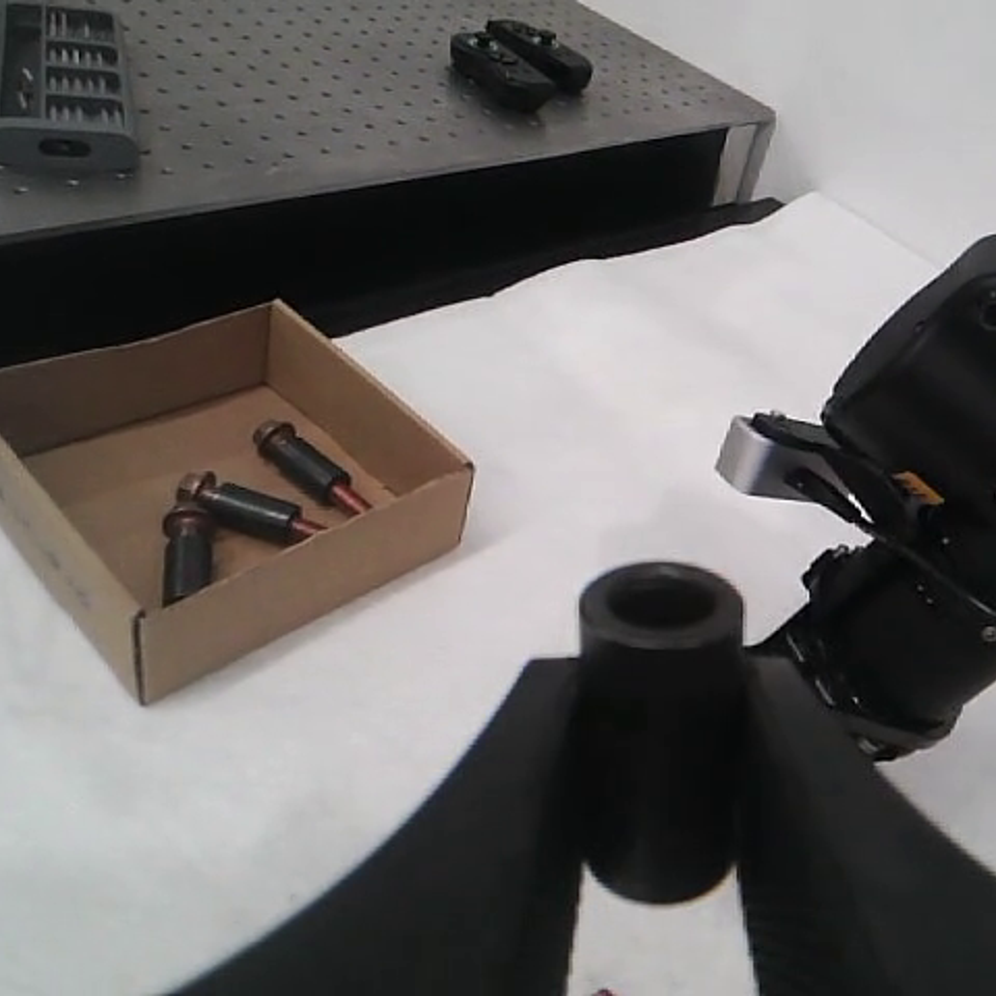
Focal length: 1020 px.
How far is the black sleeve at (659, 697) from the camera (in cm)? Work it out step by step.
Actual size ≈ 3.7 cm
Endpoints: (641, 903), (672, 562)
Size in the image = √((672 − 641)² + (903 − 562)²) = 342 px
Depth = focal length × actual size ÷ size in the image = 1020 × 3.7 ÷ 342 = 11.0 cm
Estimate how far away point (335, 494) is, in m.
0.469
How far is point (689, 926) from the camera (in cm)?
36.3
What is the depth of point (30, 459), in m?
0.453
